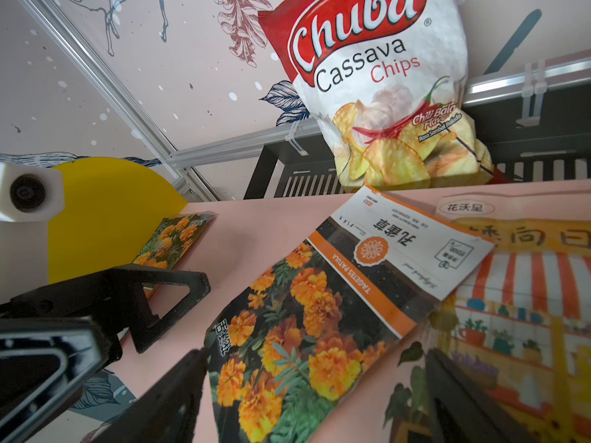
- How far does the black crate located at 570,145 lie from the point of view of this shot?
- Approximately 20.4 cm
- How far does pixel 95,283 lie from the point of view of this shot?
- Approximately 19.2 cm
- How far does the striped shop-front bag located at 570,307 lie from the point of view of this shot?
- Approximately 9.4 cm
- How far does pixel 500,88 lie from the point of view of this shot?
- Approximately 20.6 cm
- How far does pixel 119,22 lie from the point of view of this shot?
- Approximately 47.1 cm
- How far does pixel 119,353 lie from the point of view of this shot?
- Approximately 20.2 cm
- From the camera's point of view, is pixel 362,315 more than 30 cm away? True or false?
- False
